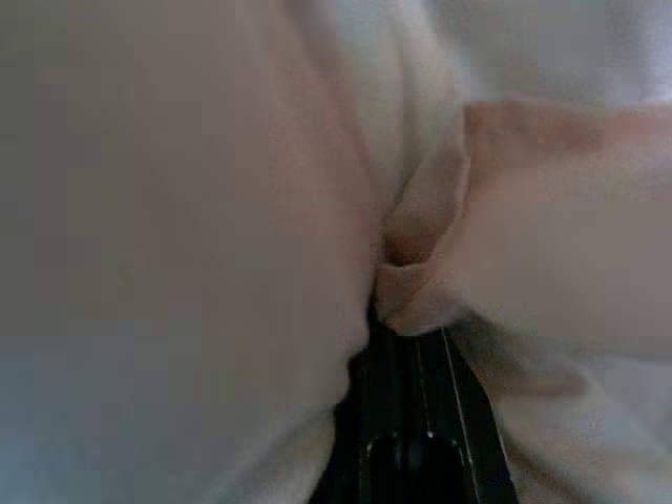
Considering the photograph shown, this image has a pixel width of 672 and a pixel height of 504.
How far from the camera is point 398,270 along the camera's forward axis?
7.0cm

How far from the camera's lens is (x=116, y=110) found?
8.2 cm

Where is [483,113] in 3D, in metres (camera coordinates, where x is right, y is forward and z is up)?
(0.025, 0.076, 0.025)

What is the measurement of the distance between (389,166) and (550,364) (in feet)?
0.16

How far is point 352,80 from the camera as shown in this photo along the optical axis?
0.08 meters

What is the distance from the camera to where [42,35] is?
0.08m

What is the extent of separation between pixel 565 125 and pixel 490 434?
0.05 metres

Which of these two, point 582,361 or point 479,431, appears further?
point 582,361

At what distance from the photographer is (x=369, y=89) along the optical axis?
0.08m

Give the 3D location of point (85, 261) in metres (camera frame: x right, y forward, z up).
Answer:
(-0.050, 0.082, -0.002)

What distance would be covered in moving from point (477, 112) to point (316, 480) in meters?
0.07

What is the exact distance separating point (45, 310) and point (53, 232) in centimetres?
1.5

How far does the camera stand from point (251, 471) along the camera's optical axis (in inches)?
2.54

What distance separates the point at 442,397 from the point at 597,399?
0.04 metres

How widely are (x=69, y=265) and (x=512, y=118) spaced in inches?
3.40

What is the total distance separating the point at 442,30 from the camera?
0.08 metres

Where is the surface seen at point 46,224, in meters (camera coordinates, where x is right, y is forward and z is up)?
(-0.056, 0.080, 0.005)

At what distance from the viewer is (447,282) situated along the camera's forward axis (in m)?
0.07

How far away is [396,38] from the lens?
0.248 ft
